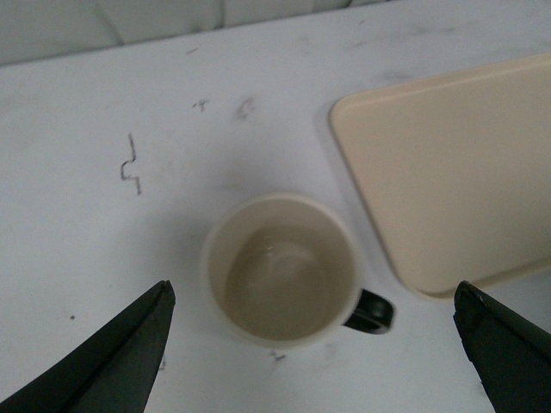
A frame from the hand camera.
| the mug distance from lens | 28 cm |
